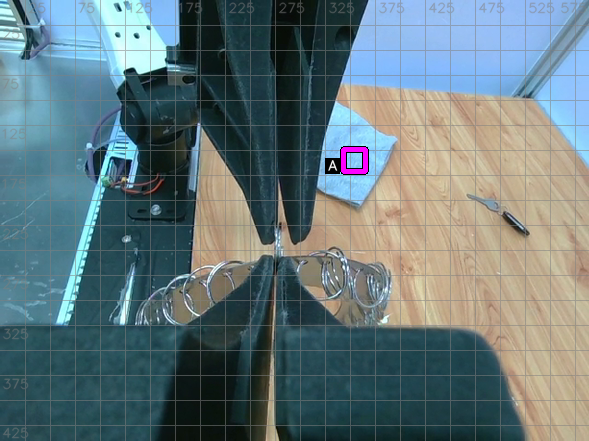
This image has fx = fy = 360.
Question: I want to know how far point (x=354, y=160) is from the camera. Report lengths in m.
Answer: ~0.548 meters

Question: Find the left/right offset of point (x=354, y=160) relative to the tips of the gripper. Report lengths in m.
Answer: 0.103 meters to the right

